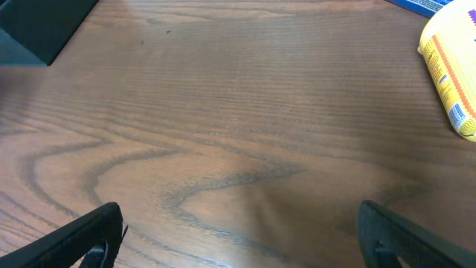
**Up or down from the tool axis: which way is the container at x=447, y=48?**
You'd move up.

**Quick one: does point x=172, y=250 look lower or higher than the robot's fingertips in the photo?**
Point x=172, y=250 is lower in the photo.

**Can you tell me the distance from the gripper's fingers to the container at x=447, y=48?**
Around 7.2 in to the container at x=447, y=48.

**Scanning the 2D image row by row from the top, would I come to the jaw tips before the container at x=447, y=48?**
No.

